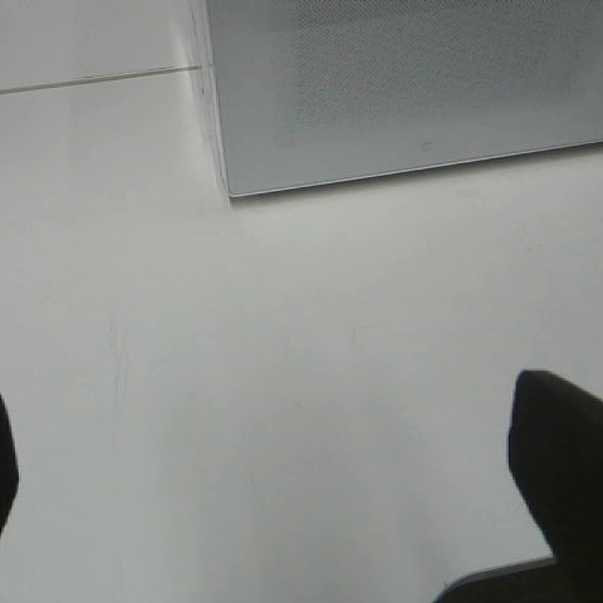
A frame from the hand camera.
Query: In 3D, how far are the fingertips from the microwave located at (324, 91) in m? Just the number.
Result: 0.381
